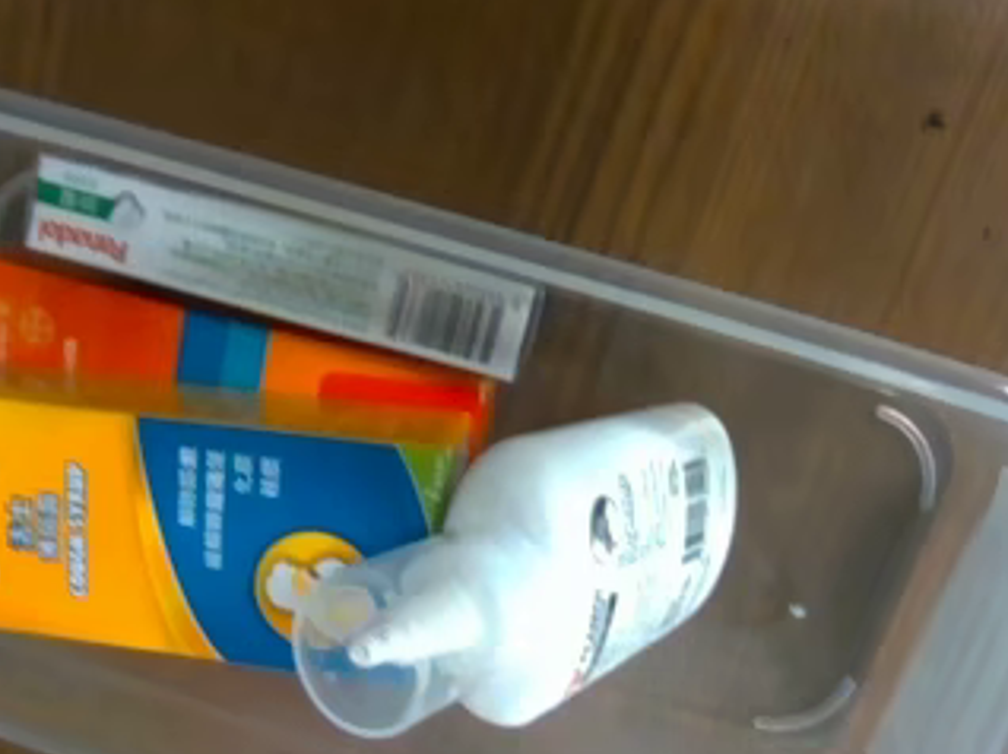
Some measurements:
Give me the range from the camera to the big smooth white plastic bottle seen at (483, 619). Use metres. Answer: 0.199 m
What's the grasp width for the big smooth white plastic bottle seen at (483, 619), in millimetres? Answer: 51 mm
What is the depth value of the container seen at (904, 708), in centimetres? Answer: 28.2 cm
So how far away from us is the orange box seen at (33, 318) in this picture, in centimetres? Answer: 25.9 cm
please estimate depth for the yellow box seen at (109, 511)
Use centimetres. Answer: 22.9 cm
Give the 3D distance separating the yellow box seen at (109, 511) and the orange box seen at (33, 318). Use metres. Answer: 0.065 m
